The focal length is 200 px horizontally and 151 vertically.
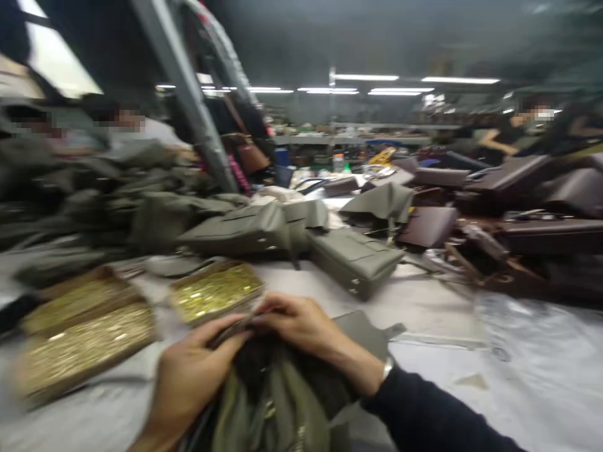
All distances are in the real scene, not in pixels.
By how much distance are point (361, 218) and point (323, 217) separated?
24.2cm

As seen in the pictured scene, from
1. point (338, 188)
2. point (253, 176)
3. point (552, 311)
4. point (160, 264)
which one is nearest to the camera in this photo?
point (552, 311)

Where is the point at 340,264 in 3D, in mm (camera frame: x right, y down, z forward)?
(91, 119, 446)

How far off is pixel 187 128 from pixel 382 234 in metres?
0.82

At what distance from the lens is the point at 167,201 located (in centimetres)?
61.2

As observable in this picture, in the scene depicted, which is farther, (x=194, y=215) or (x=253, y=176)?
(x=253, y=176)

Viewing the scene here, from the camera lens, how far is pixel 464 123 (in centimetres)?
181.2

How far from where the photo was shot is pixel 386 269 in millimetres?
435

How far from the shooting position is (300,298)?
288 mm

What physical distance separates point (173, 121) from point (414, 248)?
1.00 meters

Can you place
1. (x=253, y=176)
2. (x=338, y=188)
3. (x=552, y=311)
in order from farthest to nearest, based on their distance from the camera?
(x=338, y=188)
(x=253, y=176)
(x=552, y=311)

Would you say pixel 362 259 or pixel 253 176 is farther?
pixel 253 176

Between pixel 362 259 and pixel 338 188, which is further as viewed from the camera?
pixel 338 188

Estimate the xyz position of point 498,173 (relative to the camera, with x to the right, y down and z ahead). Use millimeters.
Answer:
(668, -237, 552)

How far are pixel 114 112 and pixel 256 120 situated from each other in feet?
5.21

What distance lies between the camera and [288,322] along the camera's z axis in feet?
0.88

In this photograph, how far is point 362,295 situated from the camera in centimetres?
42.8

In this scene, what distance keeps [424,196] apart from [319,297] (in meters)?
0.64

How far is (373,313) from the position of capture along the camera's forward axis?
40.2 centimetres

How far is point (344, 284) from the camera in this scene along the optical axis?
1.551 ft

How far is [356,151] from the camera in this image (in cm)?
211.5

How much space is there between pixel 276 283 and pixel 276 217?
9.10 inches

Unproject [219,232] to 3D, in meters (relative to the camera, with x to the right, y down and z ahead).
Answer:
(-0.198, 0.021, 0.537)
